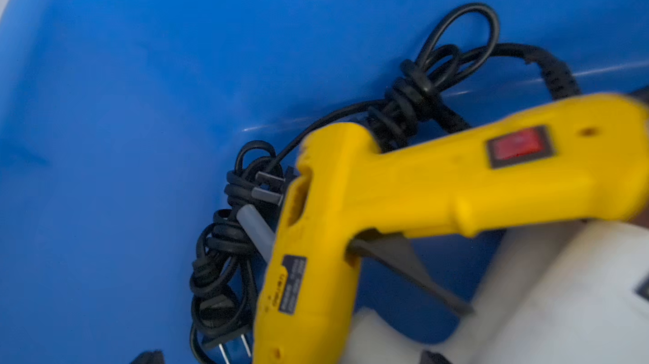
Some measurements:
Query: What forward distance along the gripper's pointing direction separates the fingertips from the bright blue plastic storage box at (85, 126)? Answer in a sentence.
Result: Looking down the gripper's axis, the fingertips are behind the bright blue plastic storage box at (85, 126) by 5.3 cm.
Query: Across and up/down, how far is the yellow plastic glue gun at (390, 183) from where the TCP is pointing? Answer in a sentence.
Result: Depth aside, aligning with the yellow plastic glue gun at (390, 183) needs a move of 3.1 cm to the right and 4.8 cm up.
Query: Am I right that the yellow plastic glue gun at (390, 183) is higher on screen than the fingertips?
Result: Yes.
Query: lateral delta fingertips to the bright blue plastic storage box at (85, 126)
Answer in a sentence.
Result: Compared with the fingertips, the bright blue plastic storage box at (85, 126) sits off to the side by 7.8 cm to the left.
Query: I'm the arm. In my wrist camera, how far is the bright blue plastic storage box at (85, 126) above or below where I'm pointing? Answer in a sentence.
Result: According to the wrist camera, the bright blue plastic storage box at (85, 126) sits relative to the claw's center line at 5.3 cm up.
